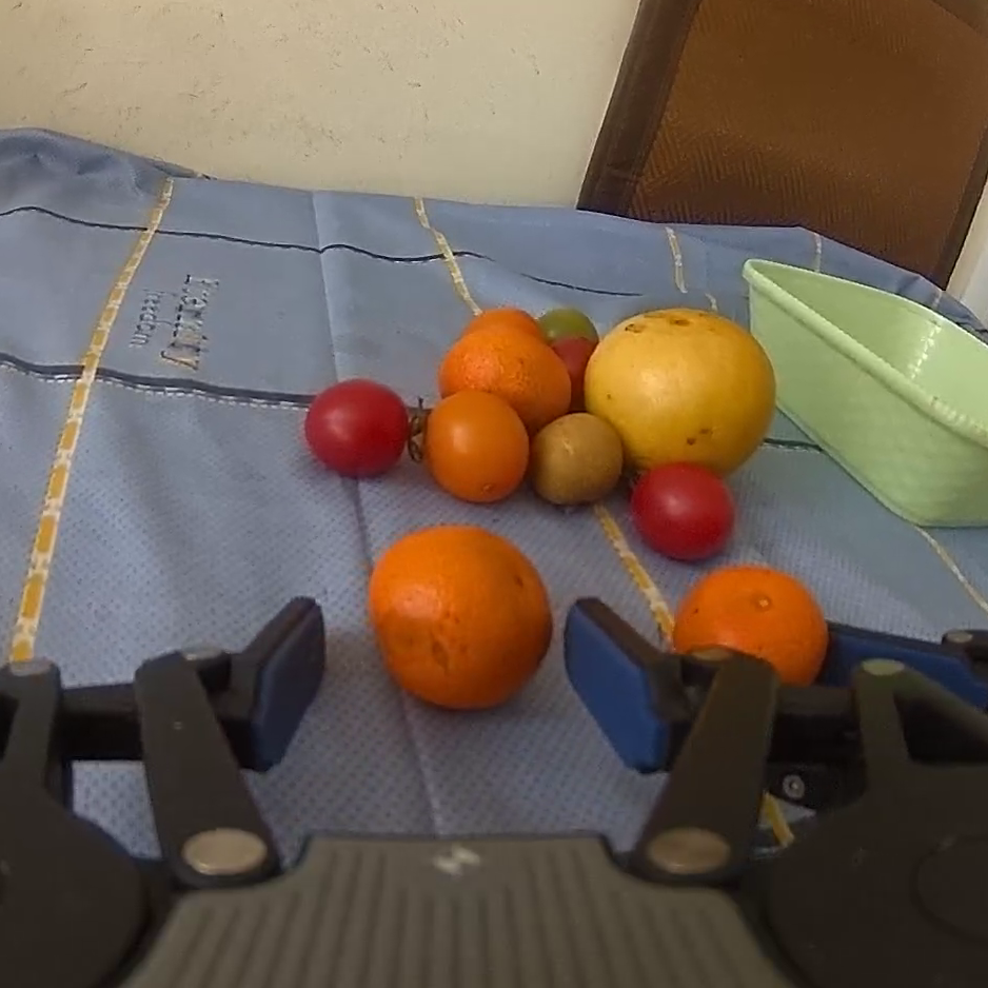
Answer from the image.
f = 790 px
(1) Camera distance of the big yellow grapefruit?
Solution: 8.9 inches, roughly.
(2) How wide is the orange seen at [456, 606], so I know how far to open the claw?
Solution: roughly 1.3 inches
(3) Estimate how far from the lens the orange seen at [456, 606] is.
Solution: Somewhere near 5.6 inches.
(4) Edge to edge, how wide is the kiwi?
Solution: The kiwi: about 1.1 inches.
